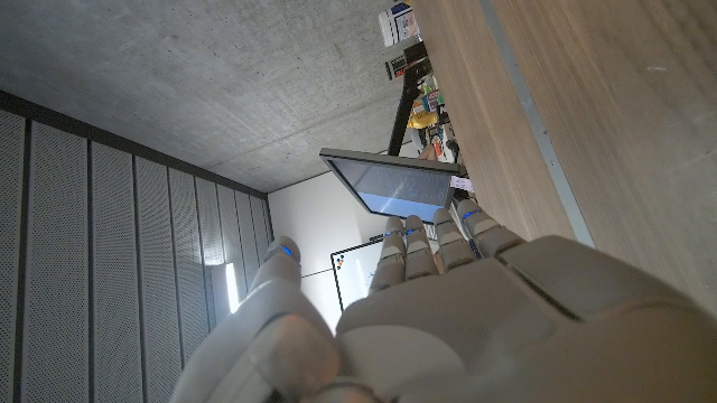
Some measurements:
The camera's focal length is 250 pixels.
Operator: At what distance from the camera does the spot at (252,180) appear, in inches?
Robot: 89.6 inches
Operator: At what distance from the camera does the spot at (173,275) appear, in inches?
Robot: 57.6 inches
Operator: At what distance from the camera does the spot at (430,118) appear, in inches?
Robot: 47.3 inches
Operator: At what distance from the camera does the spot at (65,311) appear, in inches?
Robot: 39.8 inches
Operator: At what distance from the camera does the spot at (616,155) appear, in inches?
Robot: 6.0 inches
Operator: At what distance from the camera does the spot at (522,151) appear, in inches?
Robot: 10.2 inches
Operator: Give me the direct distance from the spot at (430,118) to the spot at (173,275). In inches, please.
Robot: 65.1 inches
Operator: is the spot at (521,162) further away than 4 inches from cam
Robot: yep
